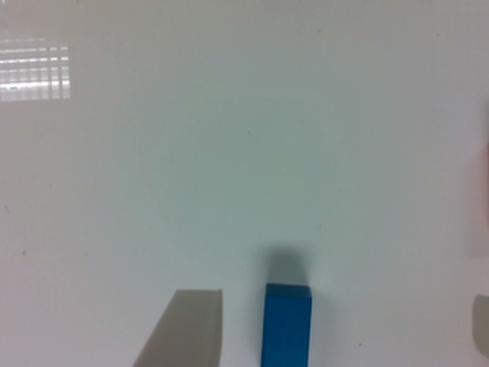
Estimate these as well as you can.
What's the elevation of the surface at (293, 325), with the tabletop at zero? 2.6 centimetres
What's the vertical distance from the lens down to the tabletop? 30.9 centimetres
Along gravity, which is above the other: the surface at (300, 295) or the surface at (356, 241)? The surface at (300, 295)
